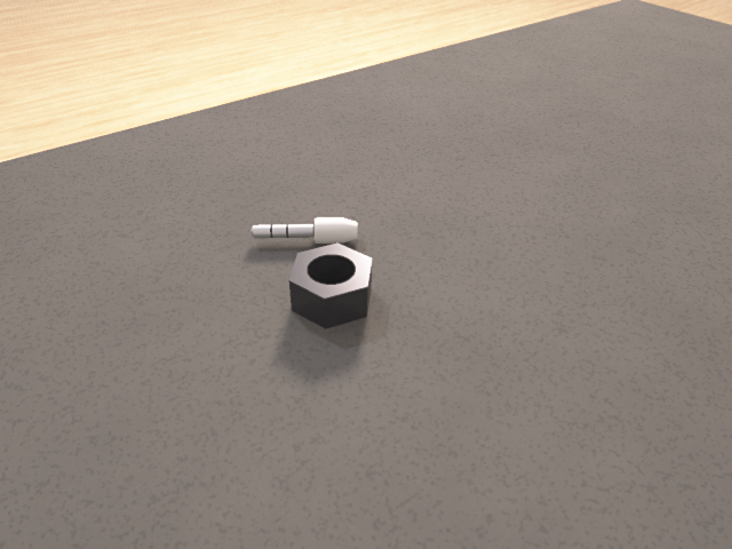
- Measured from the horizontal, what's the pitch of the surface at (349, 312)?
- 90 degrees
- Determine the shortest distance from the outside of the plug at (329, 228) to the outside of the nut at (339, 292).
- 1.9 cm
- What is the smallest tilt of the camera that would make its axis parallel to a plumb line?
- 51 degrees
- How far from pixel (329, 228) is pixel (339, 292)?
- 5.5 cm
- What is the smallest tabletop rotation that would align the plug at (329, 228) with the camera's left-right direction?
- 3 degrees
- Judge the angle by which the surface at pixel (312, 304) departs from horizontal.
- 90 degrees
